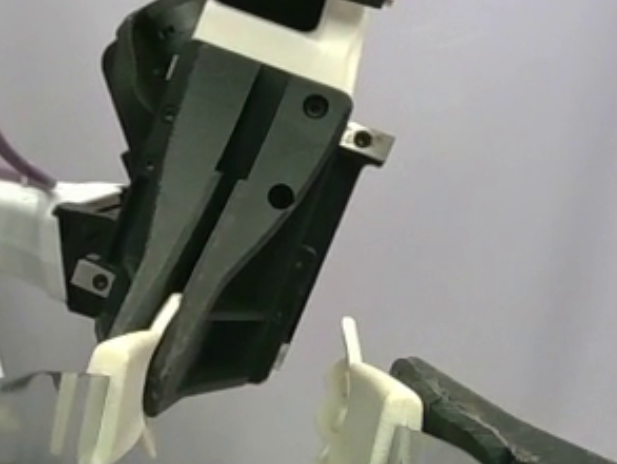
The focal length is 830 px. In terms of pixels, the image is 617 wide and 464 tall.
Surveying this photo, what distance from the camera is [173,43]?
34.6 centimetres

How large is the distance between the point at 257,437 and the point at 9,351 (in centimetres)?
28.0

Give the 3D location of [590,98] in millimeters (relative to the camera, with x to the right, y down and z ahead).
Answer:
(224, -107, 709)

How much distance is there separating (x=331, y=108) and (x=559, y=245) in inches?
20.83

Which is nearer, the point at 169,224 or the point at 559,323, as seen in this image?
the point at 169,224

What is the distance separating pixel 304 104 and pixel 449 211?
1.633ft

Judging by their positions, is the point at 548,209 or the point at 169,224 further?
the point at 548,209

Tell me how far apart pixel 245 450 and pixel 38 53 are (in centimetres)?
44.6

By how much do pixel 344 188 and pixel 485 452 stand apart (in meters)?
0.196

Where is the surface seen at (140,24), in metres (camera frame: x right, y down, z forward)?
(-0.072, -0.088, 0.348)

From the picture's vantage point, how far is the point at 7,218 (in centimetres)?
45.2

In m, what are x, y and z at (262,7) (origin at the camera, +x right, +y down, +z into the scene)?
(-0.017, -0.077, 0.287)

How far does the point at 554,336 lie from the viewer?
77.7 centimetres

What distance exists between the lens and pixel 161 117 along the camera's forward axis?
269mm

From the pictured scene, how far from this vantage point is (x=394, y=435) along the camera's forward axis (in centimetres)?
12.9

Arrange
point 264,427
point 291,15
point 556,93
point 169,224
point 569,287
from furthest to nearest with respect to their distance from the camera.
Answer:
point 264,427 → point 569,287 → point 556,93 → point 291,15 → point 169,224

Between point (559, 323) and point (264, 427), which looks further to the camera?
point (264, 427)

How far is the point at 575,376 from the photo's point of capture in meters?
0.787

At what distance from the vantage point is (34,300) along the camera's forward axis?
824mm

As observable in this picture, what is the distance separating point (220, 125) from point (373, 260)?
20.58 inches

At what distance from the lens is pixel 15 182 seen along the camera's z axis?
46.8 cm

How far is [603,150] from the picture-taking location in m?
0.721

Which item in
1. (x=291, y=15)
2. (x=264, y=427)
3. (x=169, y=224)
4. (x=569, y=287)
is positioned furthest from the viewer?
(x=264, y=427)
